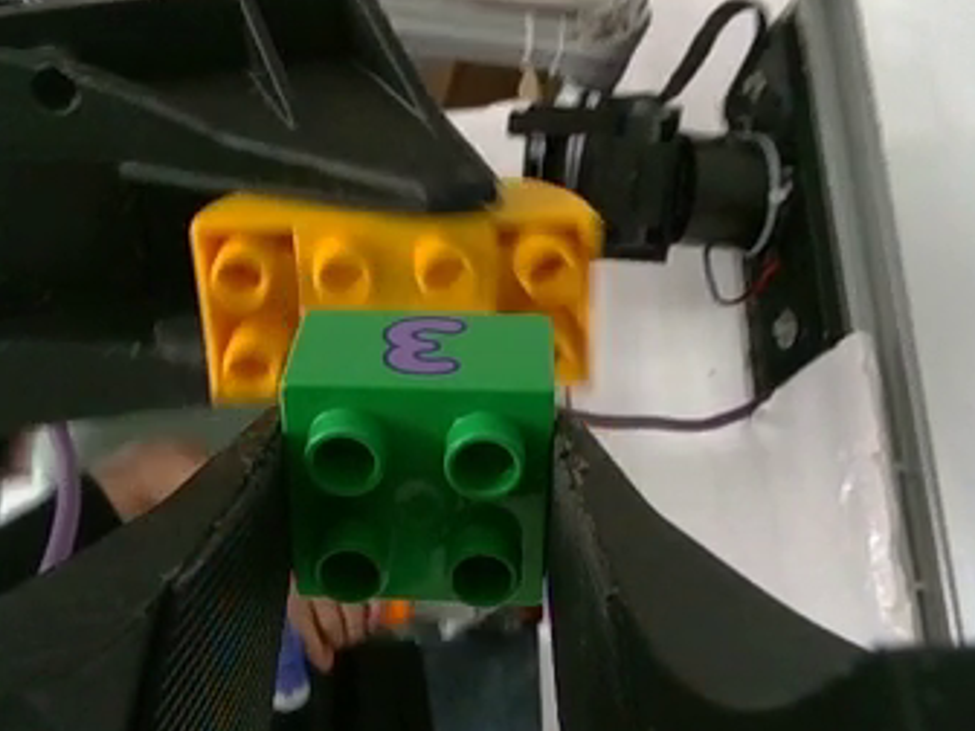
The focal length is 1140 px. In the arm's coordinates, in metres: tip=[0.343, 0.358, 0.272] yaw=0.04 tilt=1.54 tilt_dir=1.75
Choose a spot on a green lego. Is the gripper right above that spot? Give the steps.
Green lego: pixel (419, 459)
Where the gripper would land: right of the image
Error right in the image ~ 0.013 m (measured in the arm's xy plane; from this camera angle, the point appears left of the landing spot)
Error up in the image ~ -0.010 m
Image right, in the arm's axes = (cos(yaw), sin(yaw)) = (cos(0.04), sin(0.04)) = (0.999, 0.040)
Image up, in the arm's axes = (-sin(yaw), cos(yaw)) = (-0.040, 0.999)
Move = error right * image right + error up * image up = 0.013 * (0.999, 0.040) + (-0.010) * (-0.040, 0.999) = (0.013, -0.009) m
New position = tip + move = (0.343, 0.358) + (0.013, -0.009) = (0.356, 0.349) m
Distance to move = sqrt(0.013**2 + (-0.009)**2) = 0.016 m
Lined up (within 0.02 m)? 0.016 < 0.02, so yes
